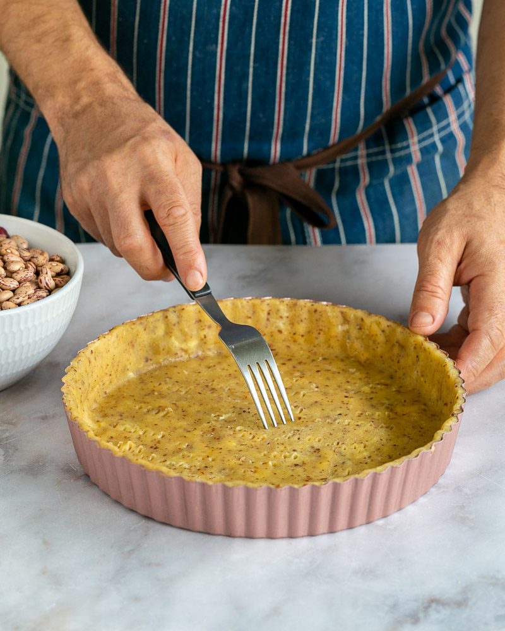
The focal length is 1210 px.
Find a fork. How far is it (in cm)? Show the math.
Position in the image: (234, 341)
Opposite edges: (145, 212), (293, 420)
Size in pixels = sqrt((293 - 145)^2 + (420 - 212)^2) = 255 px
Real size: about 16.5 cm
Depth = focal length * real size / size in pixels = 1210 * 16.5 / 255 = 78.3 cm
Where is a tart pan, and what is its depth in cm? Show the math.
Position in the image: (245, 497)
Opposite edges: (72, 434), (447, 462)
Size in pixels = sqrt((447 - 72)^2 + (462 - 434)^2) = 376 px
Real size: about 21.5 cm
Depth = focal length * real size / size in pixels = 1210 * 21.5 / 376 = 69.2 cm
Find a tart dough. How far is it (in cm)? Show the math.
Position in the image: (218, 415)
Opposite edges: (63, 390), (461, 396)
Size in pixels = sqrt((461 - 63)^2 + (396 - 390)^2) = 398 px
Real size: about 26.0 cm
Depth = focal length * real size / size in pixels = 1210 * 26.0 / 398 = 79.0 cm
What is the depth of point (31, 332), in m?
0.78
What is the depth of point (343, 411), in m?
0.78
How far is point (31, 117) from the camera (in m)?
1.08
